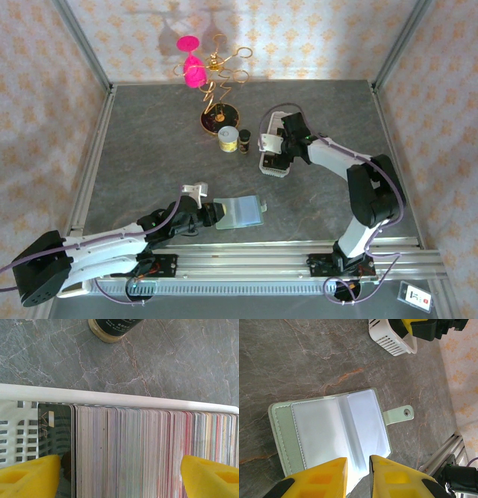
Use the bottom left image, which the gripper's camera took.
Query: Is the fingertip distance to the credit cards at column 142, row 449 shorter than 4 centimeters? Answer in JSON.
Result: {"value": true}
